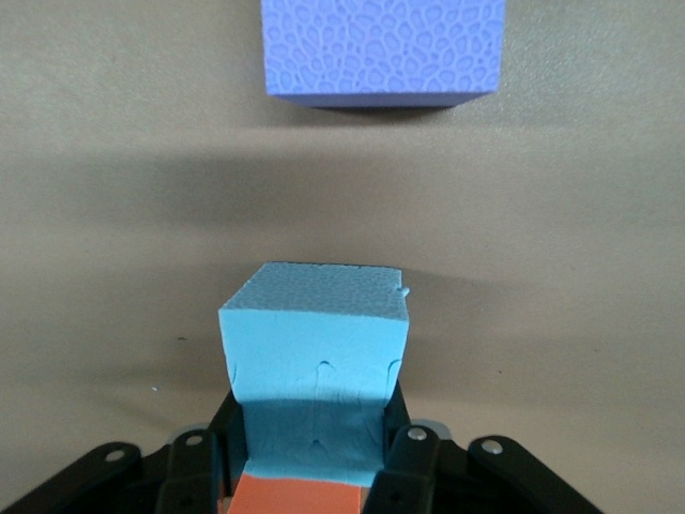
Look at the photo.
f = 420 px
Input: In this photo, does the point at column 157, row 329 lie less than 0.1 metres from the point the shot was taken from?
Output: No.
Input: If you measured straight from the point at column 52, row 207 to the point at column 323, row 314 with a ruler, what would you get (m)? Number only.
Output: 0.140
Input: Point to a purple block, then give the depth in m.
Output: column 382, row 51, 0.094 metres
